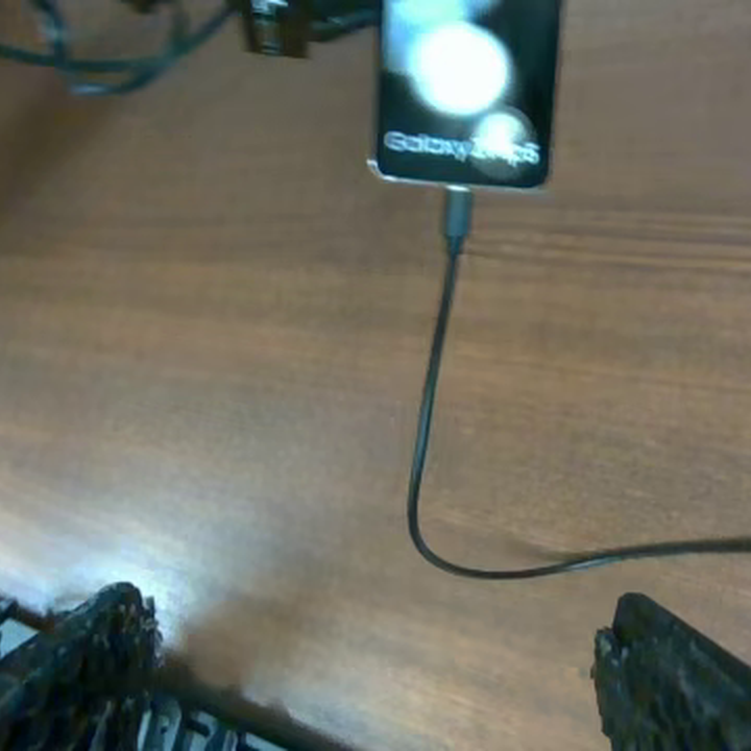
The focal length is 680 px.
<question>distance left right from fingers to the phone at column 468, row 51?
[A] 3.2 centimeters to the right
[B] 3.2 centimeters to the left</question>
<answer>[A]</answer>
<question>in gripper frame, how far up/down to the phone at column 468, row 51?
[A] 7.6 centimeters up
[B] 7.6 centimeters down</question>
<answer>[A]</answer>
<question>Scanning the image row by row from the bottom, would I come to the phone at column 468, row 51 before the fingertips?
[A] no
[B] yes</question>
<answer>[A]</answer>
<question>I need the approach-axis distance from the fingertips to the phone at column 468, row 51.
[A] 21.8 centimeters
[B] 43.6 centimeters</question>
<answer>[A]</answer>
